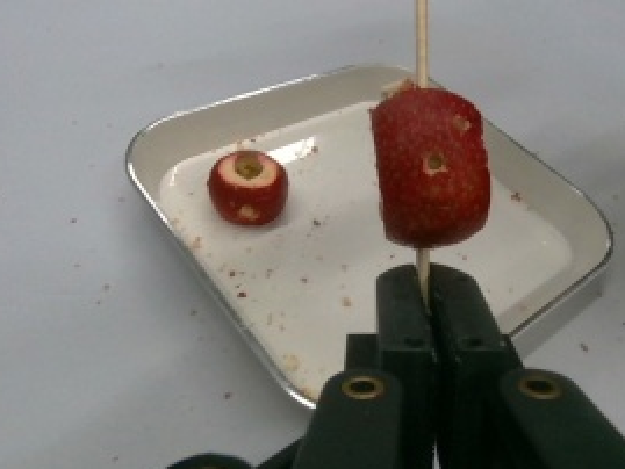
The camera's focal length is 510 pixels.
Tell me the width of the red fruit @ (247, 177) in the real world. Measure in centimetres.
2.8
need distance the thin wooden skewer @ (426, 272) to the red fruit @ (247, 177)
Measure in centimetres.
11.4
